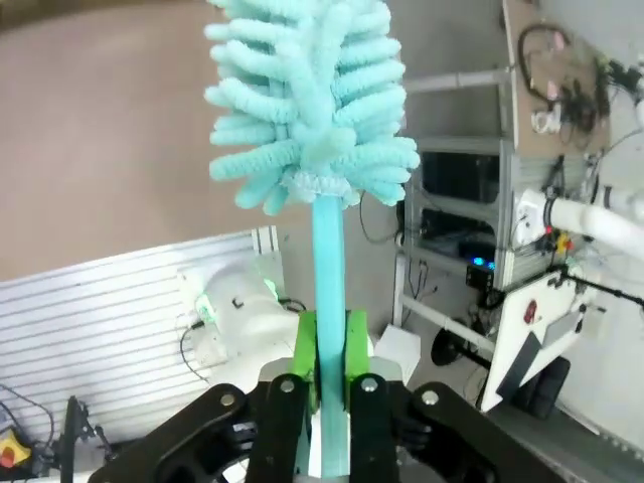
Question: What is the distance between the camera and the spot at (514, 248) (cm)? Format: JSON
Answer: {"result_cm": 130.2}

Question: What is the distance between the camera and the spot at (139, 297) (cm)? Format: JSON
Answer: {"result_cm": 70.4}

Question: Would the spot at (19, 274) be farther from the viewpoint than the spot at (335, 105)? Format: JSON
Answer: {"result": true}

